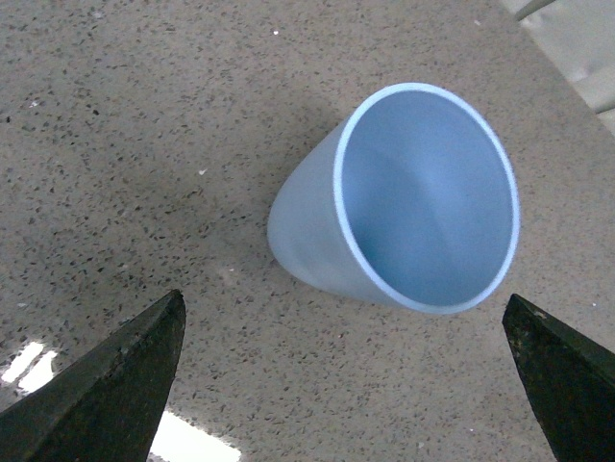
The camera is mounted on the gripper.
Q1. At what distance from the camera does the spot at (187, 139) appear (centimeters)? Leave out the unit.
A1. 19.9

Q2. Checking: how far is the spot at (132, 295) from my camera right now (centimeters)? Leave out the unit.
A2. 17.9

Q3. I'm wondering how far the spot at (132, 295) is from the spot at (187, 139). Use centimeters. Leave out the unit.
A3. 8.3

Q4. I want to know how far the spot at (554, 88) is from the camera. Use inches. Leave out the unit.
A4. 13.7

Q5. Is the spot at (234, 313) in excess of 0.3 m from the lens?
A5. No.

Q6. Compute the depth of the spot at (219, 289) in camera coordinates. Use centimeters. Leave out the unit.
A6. 19.6

